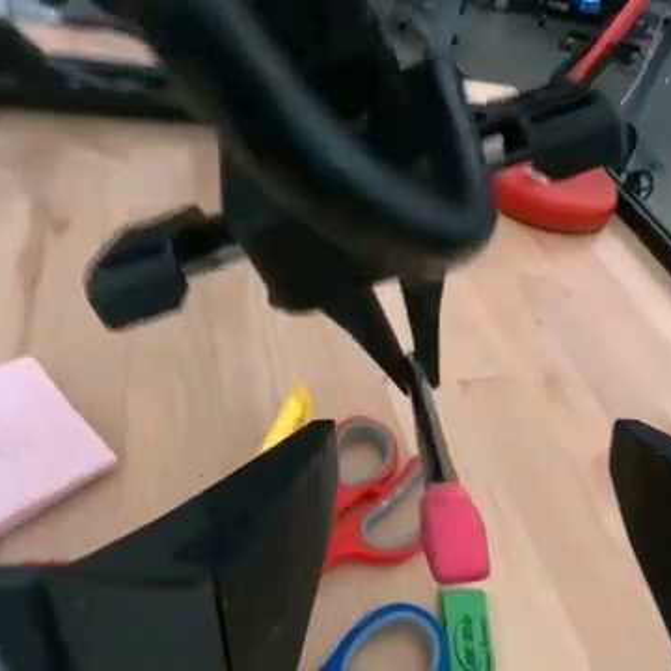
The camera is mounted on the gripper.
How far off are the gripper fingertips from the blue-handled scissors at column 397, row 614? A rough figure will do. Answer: Looks like 0.17 metres.
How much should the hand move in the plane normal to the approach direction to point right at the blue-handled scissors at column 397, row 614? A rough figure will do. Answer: Go 0.02 metres left and 0.14 metres down.
